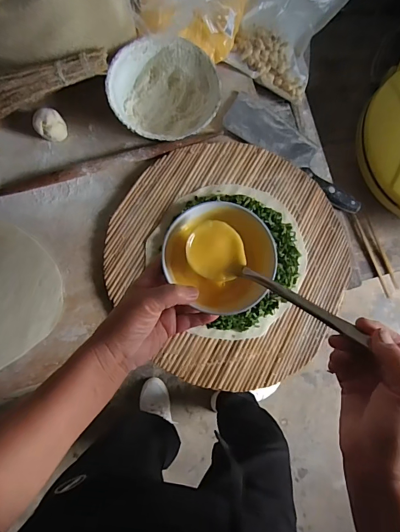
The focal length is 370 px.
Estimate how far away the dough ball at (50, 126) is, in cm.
59.5
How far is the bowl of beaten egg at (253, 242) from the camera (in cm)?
41.6
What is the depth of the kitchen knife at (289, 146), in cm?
65.6
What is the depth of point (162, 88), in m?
0.577
